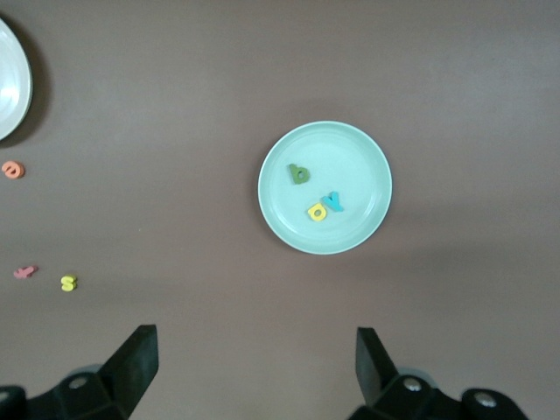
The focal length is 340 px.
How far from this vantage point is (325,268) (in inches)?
21.65

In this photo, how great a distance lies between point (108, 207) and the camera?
52.9cm

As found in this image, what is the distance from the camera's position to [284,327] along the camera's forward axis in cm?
56.9

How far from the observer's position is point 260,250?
1.784ft

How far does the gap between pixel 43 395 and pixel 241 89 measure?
0.457 metres

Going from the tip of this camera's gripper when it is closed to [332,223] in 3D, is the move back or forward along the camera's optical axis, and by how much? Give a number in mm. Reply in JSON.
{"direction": "forward", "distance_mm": 367}

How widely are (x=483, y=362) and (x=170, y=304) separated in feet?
1.798

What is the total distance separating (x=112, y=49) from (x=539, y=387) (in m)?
0.893

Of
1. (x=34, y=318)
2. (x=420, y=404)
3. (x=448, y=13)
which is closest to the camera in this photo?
(x=420, y=404)

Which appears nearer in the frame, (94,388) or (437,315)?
(94,388)

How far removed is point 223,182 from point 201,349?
0.290 meters

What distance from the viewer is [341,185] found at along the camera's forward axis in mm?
520

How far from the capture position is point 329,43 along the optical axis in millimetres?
487

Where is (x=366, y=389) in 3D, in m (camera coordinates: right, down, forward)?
(0.033, 0.069, 0.131)

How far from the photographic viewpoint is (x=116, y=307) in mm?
561

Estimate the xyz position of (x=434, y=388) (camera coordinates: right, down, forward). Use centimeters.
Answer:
(4.7, 5.5, 10.4)

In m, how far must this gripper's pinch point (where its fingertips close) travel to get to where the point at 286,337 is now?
0.438

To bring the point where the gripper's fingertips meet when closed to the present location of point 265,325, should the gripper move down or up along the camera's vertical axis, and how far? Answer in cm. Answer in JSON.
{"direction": "down", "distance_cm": 13.3}

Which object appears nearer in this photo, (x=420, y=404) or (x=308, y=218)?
(x=420, y=404)

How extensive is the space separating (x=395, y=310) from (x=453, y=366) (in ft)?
0.503

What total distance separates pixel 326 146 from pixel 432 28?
0.226 meters

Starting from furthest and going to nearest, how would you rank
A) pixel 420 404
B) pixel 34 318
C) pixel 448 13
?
pixel 34 318 → pixel 448 13 → pixel 420 404

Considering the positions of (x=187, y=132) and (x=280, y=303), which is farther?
(x=280, y=303)

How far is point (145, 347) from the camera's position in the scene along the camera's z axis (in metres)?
0.137

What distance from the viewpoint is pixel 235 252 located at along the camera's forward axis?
544 millimetres

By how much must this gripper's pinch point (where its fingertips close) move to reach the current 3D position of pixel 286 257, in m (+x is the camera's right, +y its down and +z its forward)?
(0.018, 0.015, 0.382)

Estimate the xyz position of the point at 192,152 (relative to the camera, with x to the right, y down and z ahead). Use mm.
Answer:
(-136, -89, 514)
